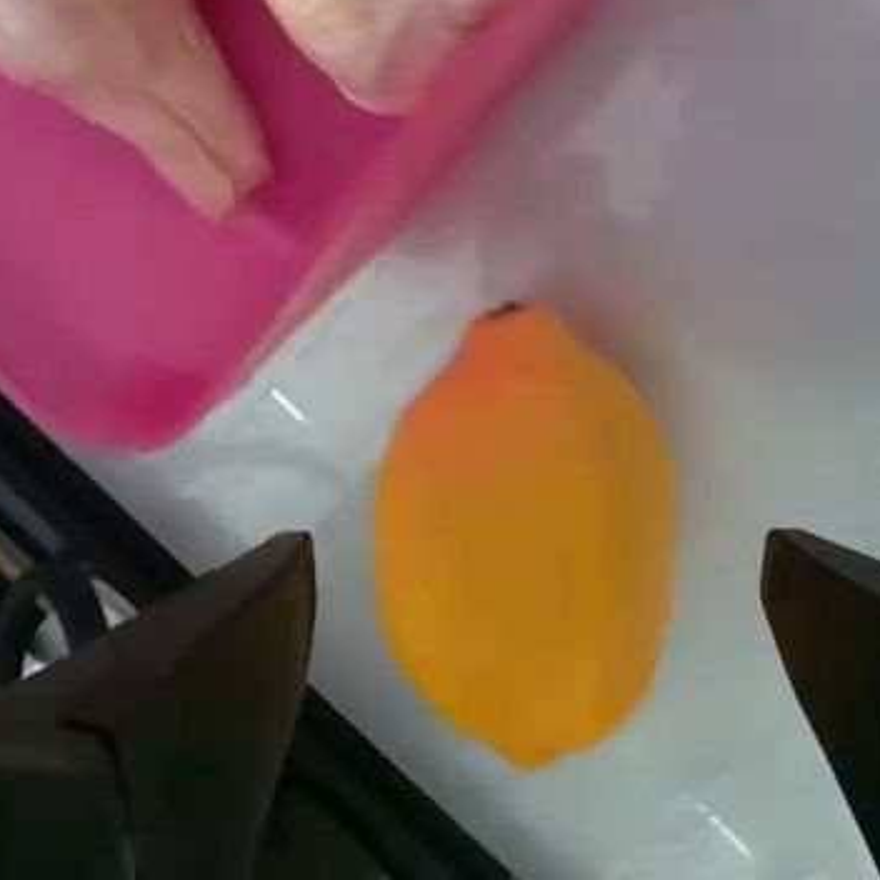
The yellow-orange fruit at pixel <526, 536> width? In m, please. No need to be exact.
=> 0.05 m.
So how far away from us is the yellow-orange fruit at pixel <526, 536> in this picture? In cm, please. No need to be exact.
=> 11 cm.
